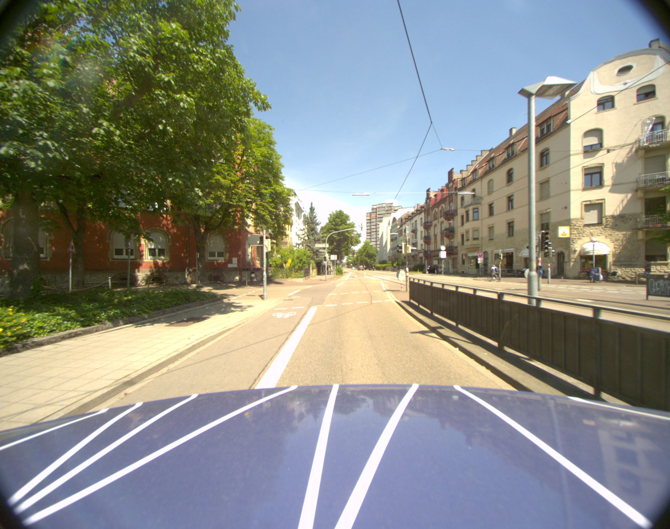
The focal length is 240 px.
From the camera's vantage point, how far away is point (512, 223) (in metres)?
30.3

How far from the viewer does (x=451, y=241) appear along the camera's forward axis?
1837 inches

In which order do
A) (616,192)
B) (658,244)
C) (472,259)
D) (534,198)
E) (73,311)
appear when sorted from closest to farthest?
(73,311)
(658,244)
(616,192)
(534,198)
(472,259)

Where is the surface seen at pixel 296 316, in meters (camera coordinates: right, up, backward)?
(-1.44, -1.78, -8.43)

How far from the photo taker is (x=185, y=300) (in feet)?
28.7

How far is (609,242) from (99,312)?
3474cm

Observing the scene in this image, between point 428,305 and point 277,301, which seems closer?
point 428,305

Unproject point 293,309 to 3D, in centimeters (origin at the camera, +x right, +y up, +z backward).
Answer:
(-181, -177, -993)

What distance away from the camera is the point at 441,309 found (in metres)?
5.93

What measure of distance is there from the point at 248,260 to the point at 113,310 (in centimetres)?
1679

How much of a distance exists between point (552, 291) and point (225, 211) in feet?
80.9

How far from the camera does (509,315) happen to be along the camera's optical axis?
11.8ft

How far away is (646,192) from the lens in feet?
64.4

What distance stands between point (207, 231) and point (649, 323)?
905 inches

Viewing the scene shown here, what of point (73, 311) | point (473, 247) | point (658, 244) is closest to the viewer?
point (73, 311)

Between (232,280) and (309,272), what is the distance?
9.98 meters

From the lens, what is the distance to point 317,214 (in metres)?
41.1

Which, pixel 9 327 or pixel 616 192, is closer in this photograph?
pixel 9 327

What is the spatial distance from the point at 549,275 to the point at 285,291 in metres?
27.5

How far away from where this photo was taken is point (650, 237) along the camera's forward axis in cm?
2009

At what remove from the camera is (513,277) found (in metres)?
29.9

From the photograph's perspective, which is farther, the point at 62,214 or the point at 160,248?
the point at 160,248

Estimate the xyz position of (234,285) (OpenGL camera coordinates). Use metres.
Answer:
(-8.73, -1.54, -20.15)
